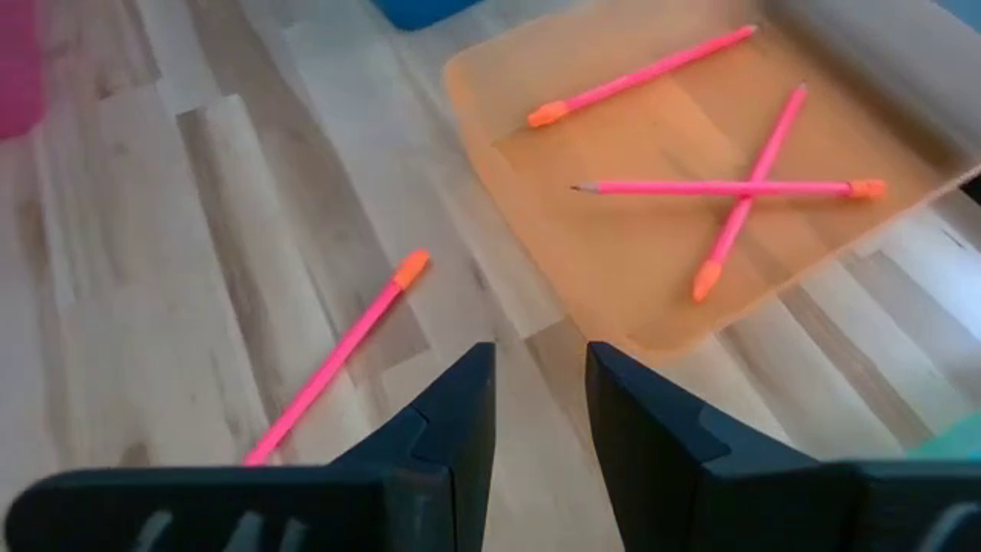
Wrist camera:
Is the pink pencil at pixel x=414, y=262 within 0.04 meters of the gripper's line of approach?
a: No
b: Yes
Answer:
a
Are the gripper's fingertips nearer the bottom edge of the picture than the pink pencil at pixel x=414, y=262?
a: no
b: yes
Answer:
b
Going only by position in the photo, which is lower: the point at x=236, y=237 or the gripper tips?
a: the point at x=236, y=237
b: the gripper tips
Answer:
b
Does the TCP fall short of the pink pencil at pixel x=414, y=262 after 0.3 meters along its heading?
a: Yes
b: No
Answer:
b
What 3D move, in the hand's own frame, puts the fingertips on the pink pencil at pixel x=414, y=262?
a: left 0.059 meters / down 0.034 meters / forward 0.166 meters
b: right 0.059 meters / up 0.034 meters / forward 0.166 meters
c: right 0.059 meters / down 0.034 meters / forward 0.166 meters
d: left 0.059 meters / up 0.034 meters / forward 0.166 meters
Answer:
a
